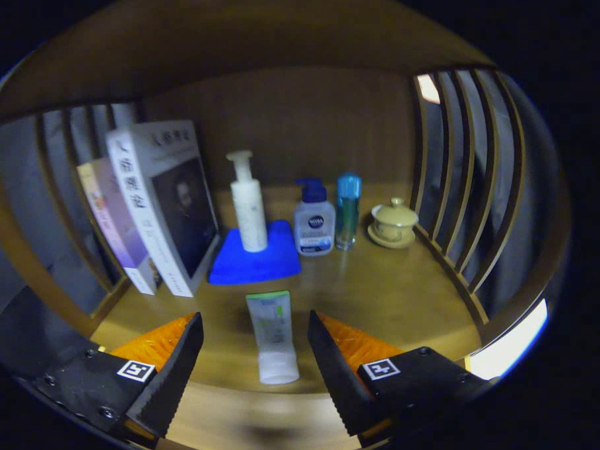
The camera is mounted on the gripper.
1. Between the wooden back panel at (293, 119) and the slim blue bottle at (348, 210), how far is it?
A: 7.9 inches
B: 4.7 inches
A
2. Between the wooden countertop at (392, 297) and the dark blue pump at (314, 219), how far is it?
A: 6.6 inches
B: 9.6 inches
A
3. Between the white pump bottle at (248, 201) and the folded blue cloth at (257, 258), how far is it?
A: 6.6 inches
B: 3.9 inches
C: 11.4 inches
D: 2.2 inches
B
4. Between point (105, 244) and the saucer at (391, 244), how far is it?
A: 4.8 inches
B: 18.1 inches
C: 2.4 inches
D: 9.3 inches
B
